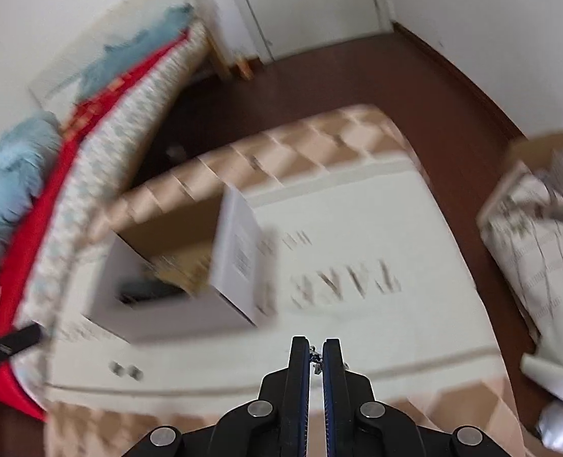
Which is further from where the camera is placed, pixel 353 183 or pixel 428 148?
pixel 428 148

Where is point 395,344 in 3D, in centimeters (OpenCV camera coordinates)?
(9.0, 9.1, 22.5)

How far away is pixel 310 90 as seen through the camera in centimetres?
149.5

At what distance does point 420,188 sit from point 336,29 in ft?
6.629

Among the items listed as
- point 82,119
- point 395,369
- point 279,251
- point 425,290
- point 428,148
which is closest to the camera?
point 395,369

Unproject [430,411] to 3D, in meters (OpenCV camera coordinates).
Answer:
(0.108, 0.133, 0.182)

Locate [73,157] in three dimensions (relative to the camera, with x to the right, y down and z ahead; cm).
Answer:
(-60.7, -22.3, 75.1)

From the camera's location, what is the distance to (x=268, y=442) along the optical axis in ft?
0.201

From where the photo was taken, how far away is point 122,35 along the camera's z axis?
1626mm

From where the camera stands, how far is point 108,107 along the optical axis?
1.002 m

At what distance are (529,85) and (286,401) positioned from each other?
1.029m

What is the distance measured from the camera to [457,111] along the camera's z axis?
1.059 m

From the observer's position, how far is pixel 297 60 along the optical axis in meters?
1.856

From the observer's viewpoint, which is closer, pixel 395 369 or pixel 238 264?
pixel 395 369

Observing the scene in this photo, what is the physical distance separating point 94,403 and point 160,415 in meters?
0.118

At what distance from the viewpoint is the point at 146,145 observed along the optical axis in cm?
96.6

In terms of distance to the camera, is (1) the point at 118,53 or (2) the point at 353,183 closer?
(2) the point at 353,183

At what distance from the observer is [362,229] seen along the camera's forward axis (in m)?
0.306

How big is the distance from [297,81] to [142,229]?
1529mm

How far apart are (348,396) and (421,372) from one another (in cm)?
16.8

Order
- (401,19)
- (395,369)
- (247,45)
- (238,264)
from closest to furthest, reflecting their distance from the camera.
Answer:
(395,369) < (238,264) < (401,19) < (247,45)

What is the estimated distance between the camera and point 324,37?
187.1cm

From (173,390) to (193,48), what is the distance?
1606 mm
